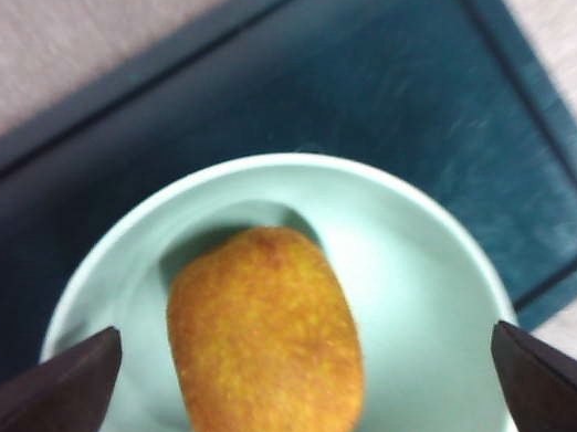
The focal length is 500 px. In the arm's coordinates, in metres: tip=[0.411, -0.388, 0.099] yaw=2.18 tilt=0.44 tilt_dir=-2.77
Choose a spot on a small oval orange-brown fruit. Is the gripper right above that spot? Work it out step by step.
Small oval orange-brown fruit: at (265, 349)
Spot straight below the gripper: (306, 328)
Error right in the picture ≈ -0.011 m
Error up in the picture ≈ -0.006 m
Picture right, in the arm's axes = (cos(yaw), sin(yaw)) = (cos(2.18), sin(2.18)) = (-0.572, 0.820)
Picture up, in the arm's axes = (-sin(yaw), cos(yaw)) = (-0.820, -0.572)
Move = error right × picture right + error up × picture up = -0.011 × (-0.572, 0.820) + (-0.006) × (-0.820, -0.572) = (0.011, -0.006) m
Target = tip + move = (0.411, -0.388) + (0.011, -0.006) = (0.422, -0.394) m
Distance to move = √(0.011² + (-0.006)²) = 0.013 m
Lined up (within 0.02 m)? 0.013 < 0.02, so yes
